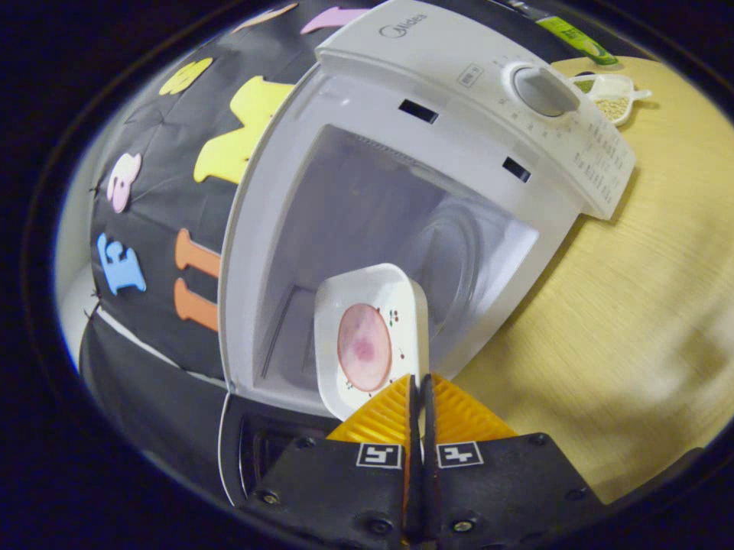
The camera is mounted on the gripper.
Input: camera to the spot at pixel (554, 234) distance pls
(Unit: inches)
Output: 5.8 in
Input: Please compare the spot at pixel (521, 364) and the microwave at (456, 99) and say which is nearer to the camera.
Output: The microwave at (456, 99)
Input: How far into the scene is the white dish at (371, 337), counting from the camera, in inches?
Output: 7.7 in
Input: Okay, the spot at pixel (381, 143) versus the spot at pixel (364, 386): which one's closer to the camera?
Output: The spot at pixel (381, 143)
Input: I'd like to know the distance between the microwave at (456, 99) and the spot at pixel (390, 452). (Unit: inches)
Output: 7.1 in
Input: Need depth of the spot at pixel (390, 452) from the camera. (Unit: inches)
Output: 2.4 in
